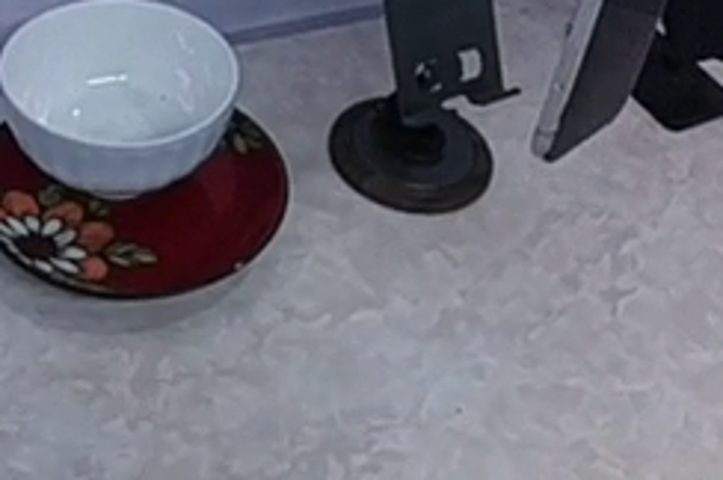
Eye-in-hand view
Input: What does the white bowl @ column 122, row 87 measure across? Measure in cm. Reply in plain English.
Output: The span of the white bowl @ column 122, row 87 from edge to edge is 11.6 cm.
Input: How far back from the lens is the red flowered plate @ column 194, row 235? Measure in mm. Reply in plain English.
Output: The distance from the camera to the red flowered plate @ column 194, row 235 is 516 mm.
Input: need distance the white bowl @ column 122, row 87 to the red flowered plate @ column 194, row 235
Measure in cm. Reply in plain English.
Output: The Euclidean distance from the white bowl @ column 122, row 87 to the red flowered plate @ column 194, row 235 measures 9.1 cm.
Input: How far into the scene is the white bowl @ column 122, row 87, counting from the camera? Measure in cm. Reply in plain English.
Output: Measured from the camera, the white bowl @ column 122, row 87 is 54.2 cm away.
